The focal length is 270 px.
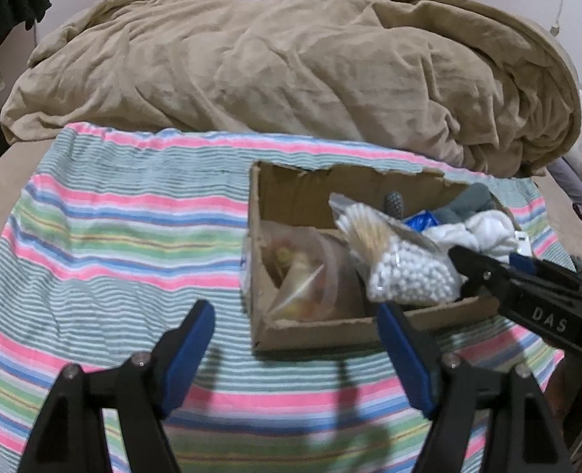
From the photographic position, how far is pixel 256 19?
0.37 m

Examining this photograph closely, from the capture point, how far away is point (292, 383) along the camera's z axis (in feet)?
0.49

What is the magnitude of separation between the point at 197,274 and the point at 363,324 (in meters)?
0.14

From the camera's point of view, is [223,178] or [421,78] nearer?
[223,178]

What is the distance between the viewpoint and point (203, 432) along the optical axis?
0.12 metres

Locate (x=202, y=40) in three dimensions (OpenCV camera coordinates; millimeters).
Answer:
(-138, -301, 315)

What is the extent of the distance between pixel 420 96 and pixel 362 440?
386 mm

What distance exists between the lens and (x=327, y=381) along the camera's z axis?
6.05 inches

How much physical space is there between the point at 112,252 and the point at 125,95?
0.24 m

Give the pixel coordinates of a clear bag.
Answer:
(305, 273)

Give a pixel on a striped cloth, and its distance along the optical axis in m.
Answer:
(120, 226), 0.215 m

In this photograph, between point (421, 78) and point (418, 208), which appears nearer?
point (418, 208)

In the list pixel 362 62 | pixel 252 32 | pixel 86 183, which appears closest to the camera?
pixel 86 183

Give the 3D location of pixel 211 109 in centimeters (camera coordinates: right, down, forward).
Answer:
(-10.4, -16.5, 31.1)

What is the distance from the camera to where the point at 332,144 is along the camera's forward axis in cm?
31.2

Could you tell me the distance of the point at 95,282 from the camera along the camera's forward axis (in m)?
0.18

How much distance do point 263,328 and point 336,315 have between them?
1.78 inches

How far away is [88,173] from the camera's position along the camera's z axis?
0.715 ft

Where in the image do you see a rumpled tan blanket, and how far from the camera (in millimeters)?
(296, 68), 301 millimeters

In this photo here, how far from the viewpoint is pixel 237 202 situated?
9.89 inches
